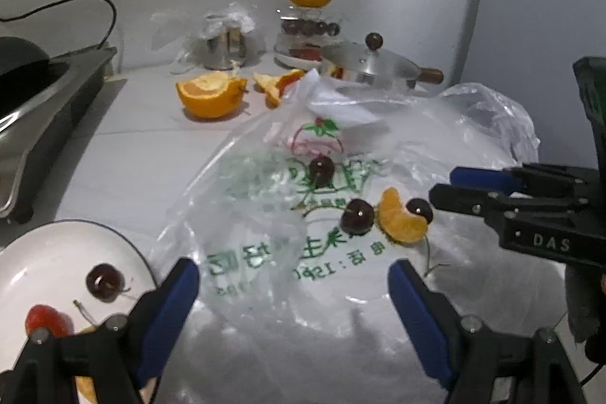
[request] In photo terms, if a rope tied to the orange segment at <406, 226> is pulled rightwards, does the orange segment move away from the centre or toward the centre?
[reply] Away from the centre
[request] Which side edge of the frame is the white plate at <78, 248> closest to: right or left?
[reply] Left
